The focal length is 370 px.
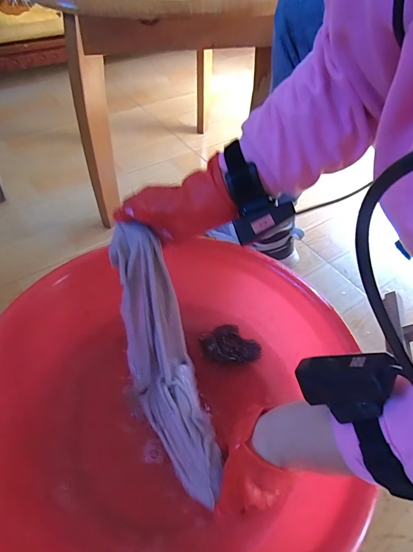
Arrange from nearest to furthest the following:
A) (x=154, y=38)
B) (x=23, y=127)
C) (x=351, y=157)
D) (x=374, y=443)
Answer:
1. (x=374, y=443)
2. (x=351, y=157)
3. (x=154, y=38)
4. (x=23, y=127)

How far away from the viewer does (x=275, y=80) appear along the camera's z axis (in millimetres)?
502

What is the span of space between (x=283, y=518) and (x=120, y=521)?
7.54 inches

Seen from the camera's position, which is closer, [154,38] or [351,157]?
[351,157]

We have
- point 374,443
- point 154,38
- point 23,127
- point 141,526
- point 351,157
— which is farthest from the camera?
point 23,127

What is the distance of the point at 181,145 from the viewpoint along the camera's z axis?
1.05m

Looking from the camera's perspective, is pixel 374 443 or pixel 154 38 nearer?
pixel 374 443

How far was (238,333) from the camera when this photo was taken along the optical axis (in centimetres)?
60.2

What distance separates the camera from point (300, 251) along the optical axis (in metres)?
0.77

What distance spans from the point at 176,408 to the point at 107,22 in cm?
52.1

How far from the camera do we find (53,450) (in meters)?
0.46

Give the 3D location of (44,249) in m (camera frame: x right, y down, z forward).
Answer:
(-0.335, -0.055, 0.757)

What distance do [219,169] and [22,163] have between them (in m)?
0.71

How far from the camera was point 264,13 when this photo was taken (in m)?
0.53

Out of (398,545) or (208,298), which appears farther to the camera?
(208,298)

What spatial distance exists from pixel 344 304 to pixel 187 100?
0.89 metres

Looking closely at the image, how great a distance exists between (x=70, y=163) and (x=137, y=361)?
0.66 m

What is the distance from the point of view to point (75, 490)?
0.44 m

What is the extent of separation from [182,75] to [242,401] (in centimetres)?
118.3

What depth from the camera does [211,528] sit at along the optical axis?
1.340 feet

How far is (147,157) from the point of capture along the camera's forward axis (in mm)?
986

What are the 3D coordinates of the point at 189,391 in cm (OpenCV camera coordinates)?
(-2.2, 15.4, 48.7)

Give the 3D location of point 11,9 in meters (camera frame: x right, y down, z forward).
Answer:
(-0.561, -0.767, 1.054)
